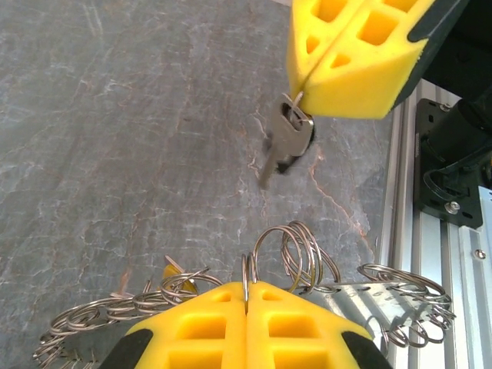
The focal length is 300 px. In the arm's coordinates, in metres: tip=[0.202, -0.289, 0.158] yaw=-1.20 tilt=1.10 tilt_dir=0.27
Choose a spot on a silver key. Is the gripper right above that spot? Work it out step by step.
Silver key: pixel (284, 146)
Going straight down, the gripper lands at: (209, 359)
Error right in the image ≈ 0.012 m
Error up in the image ≈ 0.054 m
Image right, in the arm's axes = (cos(yaw), sin(yaw)) = (cos(-1.20), sin(-1.20)) = (0.362, -0.932)
Image up, in the arm's axes = (-sin(yaw), cos(yaw)) = (0.932, 0.362)
Move = error right × image right + error up × image up = 0.012 × (0.362, -0.932) + 0.054 × (0.932, 0.362) = (0.055, 0.008) m
New position = tip + move = (0.202, -0.289) + (0.055, 0.008) = (0.257, -0.281) m
Distance to move = √(0.055² + 0.008²) = 0.056 m
Lined up (within 0.02 m)? 0.056 ≥ 0.02, so no
